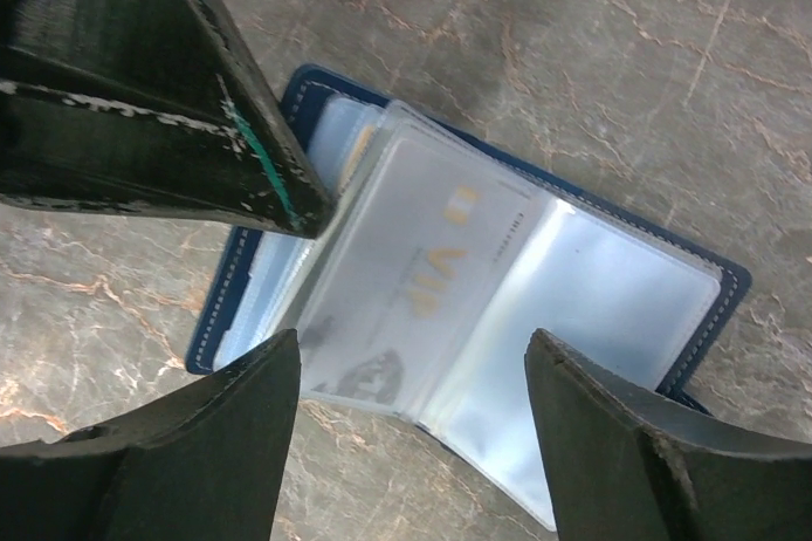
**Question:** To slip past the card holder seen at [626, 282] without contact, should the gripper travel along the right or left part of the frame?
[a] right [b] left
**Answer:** [b]

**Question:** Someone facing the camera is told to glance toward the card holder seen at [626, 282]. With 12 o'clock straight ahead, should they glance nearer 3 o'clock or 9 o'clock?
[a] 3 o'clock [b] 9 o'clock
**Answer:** [b]

